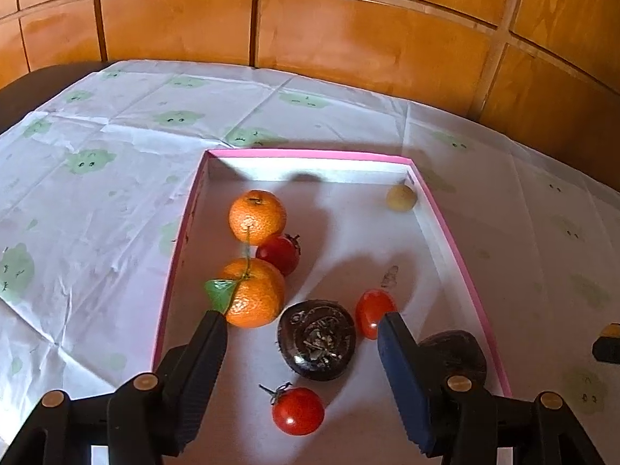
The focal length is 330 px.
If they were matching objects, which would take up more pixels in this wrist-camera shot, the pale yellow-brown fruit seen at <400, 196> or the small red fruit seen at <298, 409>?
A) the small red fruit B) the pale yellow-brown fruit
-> A
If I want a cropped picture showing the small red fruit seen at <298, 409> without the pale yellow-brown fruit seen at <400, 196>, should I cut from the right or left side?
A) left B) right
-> B
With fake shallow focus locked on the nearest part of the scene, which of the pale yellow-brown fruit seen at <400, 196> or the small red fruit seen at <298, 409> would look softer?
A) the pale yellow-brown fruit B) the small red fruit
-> A
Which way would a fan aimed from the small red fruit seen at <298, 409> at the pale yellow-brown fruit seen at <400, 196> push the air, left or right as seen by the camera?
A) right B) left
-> A
